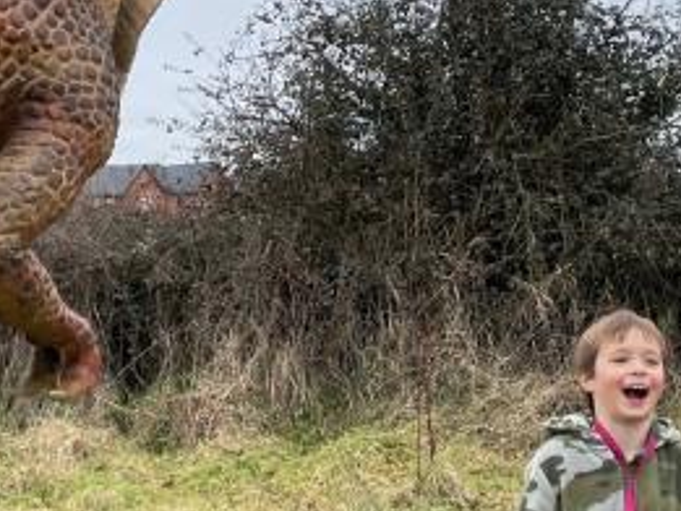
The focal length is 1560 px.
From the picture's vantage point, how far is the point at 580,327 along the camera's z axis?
35.9 ft

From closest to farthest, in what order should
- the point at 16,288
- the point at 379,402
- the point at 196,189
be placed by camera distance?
the point at 16,288
the point at 379,402
the point at 196,189

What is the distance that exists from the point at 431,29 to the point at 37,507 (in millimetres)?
5224

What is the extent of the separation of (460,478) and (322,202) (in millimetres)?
3943

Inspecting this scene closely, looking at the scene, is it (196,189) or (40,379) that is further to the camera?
(196,189)

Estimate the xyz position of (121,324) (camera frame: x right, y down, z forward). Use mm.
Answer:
(-1754, 557, 12624)

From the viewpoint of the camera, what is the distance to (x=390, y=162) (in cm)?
1174

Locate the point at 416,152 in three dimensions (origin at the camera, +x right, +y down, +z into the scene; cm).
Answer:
(57, -77, 1166)

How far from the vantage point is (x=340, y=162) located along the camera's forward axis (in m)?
11.9

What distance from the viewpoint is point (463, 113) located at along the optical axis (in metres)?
11.8

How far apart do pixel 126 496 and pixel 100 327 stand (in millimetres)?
4360

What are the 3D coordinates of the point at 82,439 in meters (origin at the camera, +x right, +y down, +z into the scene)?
(-1.63, 1.17, 9.94)

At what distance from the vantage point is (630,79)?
466 inches

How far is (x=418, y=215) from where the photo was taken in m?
11.5

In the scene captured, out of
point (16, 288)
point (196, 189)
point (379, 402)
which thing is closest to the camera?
point (16, 288)

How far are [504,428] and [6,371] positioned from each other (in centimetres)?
400

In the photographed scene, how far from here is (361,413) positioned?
33.6ft

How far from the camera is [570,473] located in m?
3.30

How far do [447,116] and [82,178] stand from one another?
31.6 ft

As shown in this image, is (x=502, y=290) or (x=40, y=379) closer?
(x=40, y=379)

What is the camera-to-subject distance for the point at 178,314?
487 inches

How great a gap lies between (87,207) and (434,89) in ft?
10.7

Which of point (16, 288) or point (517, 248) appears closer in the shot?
point (16, 288)
